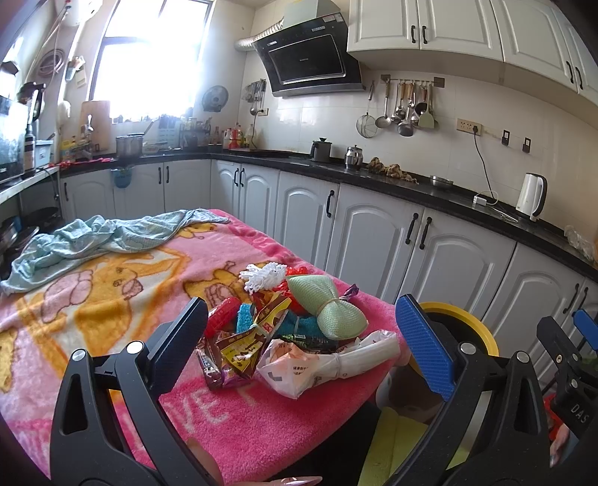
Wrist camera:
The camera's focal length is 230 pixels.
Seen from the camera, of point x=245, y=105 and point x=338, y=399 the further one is point x=245, y=105.
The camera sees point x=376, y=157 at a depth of 1.3 meters.
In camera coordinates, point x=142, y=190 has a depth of 1.4 meters.
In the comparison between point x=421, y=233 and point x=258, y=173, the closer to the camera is point x=421, y=233.
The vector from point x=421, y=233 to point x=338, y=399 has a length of 0.7 meters.
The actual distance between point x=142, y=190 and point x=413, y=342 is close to 1.8 meters.
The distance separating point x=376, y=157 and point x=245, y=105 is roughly 1.7 meters.
